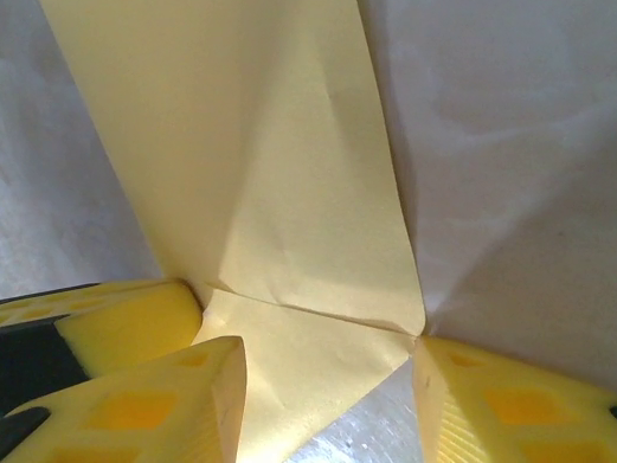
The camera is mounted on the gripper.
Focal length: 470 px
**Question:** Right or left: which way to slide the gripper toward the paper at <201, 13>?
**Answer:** Left.

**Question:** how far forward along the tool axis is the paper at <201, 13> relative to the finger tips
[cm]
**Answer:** 3.8 centimeters.

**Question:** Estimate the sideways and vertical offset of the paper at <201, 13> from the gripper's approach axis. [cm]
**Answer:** 2.8 centimeters left / 6.2 centimeters up.

